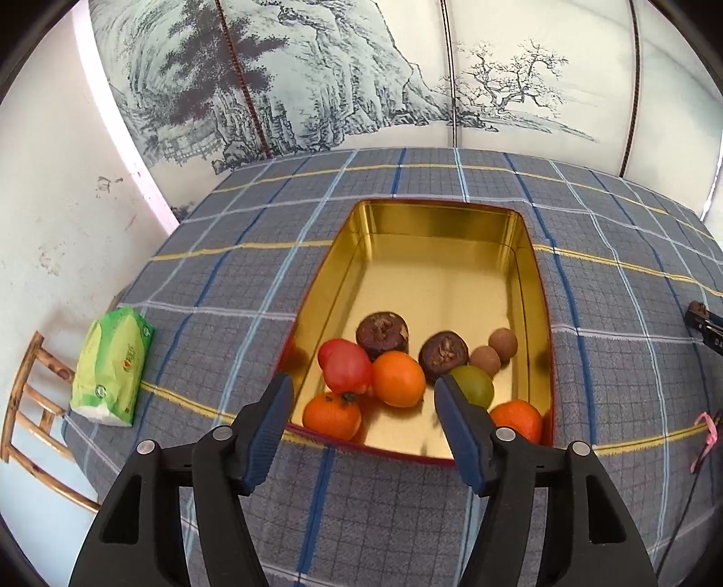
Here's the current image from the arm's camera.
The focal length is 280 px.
Distance of the point at [516, 410] from the lens (centimetres)? Just the number.
=> 14.0
whether the point at [194, 513] is farther from the viewer than the point at [357, 109]
=> No.
camera to the point at [427, 174] distance pls
(in centimetres) Just the number.
=> 40.5
Which of the two, the point at [147, 351] or the point at [438, 533], is further from the camera?
=> point at [147, 351]
How far does the point at [277, 487] lie from the point of view of this shot (centimetres)? Just the number.
=> 16.1
Compute the norm of the vector from the point at [277, 487] to the point at [438, 533]. (in centimetres) Just the number.
=> 11.6
Taking depth into account, what's the distance between the point at [357, 109] and the point at [194, 513] (centimetres)? Just the number.
=> 75.6
